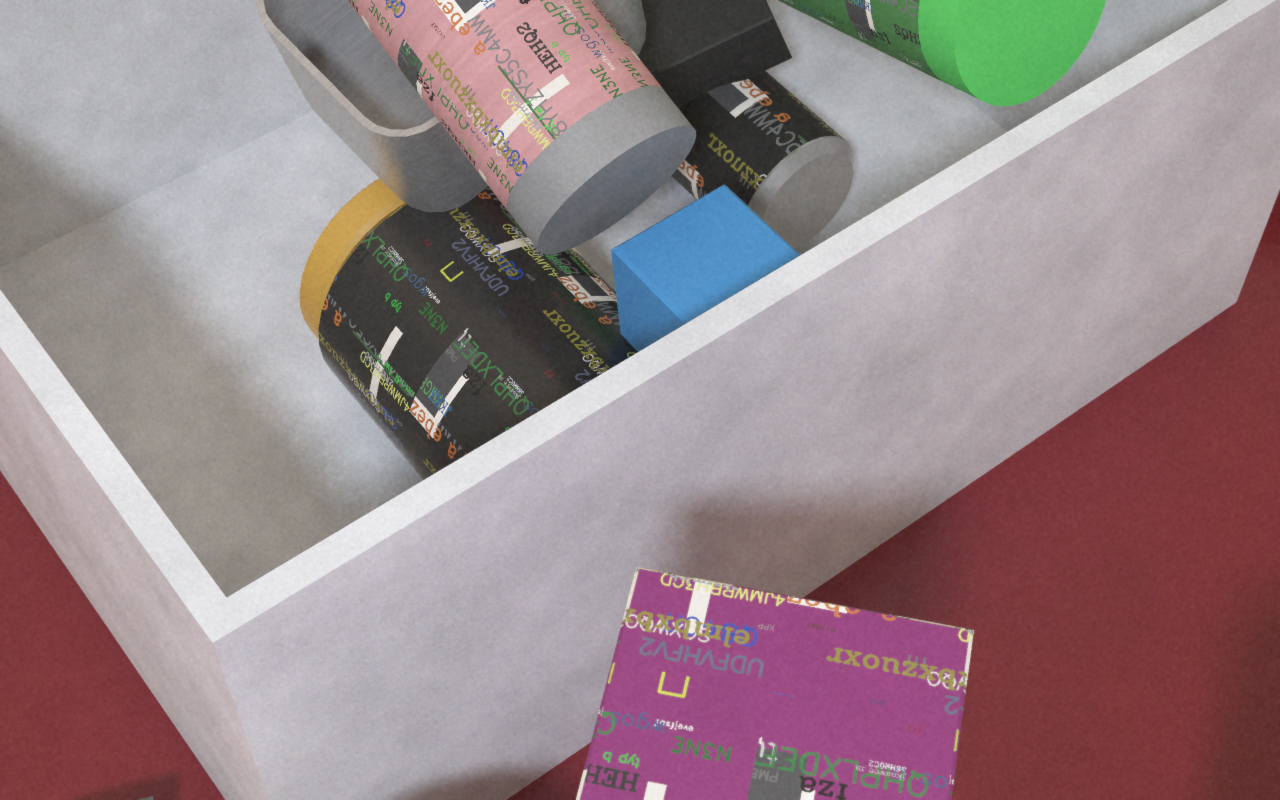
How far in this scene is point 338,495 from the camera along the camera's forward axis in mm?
659

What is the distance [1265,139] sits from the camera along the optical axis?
0.629m

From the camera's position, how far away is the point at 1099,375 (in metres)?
0.676

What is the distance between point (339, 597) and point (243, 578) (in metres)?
0.195

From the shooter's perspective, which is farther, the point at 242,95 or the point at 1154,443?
the point at 242,95

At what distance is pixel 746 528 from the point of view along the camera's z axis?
0.574 meters

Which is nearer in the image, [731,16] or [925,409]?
[925,409]

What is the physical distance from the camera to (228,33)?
0.716 metres

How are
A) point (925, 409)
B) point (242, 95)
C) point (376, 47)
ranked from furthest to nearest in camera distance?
point (242, 95) → point (376, 47) → point (925, 409)

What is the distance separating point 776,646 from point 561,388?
200mm

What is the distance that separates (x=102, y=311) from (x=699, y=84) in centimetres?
23.5

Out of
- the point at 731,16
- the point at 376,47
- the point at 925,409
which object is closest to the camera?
the point at 925,409

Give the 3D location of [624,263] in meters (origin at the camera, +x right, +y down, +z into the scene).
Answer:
(-0.005, -0.040, 0.560)

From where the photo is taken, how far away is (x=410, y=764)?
0.537 metres

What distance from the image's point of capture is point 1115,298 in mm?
638

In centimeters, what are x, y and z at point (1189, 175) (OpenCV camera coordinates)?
(17.4, -7.1, 60.9)

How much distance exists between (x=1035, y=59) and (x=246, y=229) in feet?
1.037

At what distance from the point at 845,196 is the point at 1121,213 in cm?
14.5

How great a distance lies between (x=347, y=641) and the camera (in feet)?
1.544

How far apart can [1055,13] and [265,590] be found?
288 mm

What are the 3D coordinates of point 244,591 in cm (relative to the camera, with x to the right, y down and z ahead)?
(-9.1, 4.4, 44.2)

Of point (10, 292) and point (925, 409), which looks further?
point (10, 292)

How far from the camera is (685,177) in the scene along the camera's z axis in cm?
71.5
